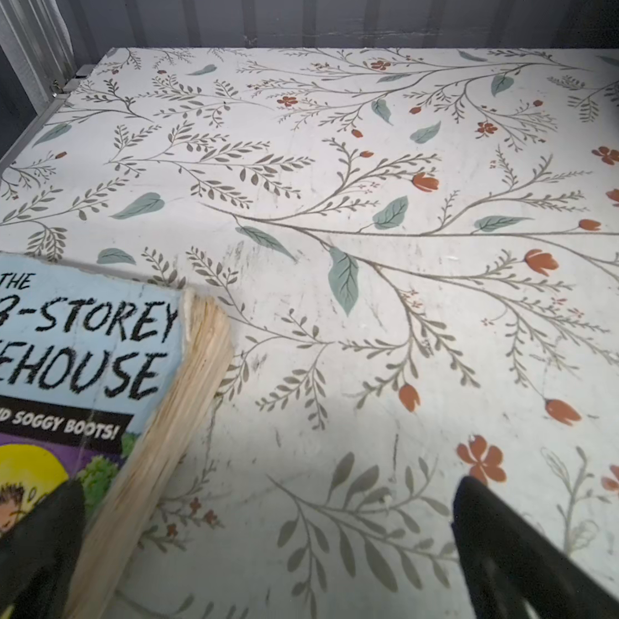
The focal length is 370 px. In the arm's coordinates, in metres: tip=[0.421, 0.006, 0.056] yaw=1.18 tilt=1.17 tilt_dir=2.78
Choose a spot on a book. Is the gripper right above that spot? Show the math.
Book: at (54, 378)
Where the gripper would land: (272, 534)
Error right in the picture ≈ -0.076 m
Error up in the picture ≈ 0.042 m
Picture right, in the arm's axes = (cos(yaw), sin(yaw)) = (cos(1.18), sin(1.18)) = (0.381, 0.925)
Picture up, in the arm's axes = (-sin(yaw), cos(yaw)) = (-0.925, 0.381)
Move = error right * picture right + error up * picture up = -0.076 * (0.381, 0.925) + 0.042 * (-0.925, 0.381) = (-0.068, -0.054) m
Target = tip + move = (0.421, 0.006) + (-0.068, -0.054) = (0.353, -0.048) m
Length of the move = sqrt((-0.068)^2 + (-0.054)^2) = 0.087 m
Lined up (within 0.02 m)? 0.087 >= 0.02, so no
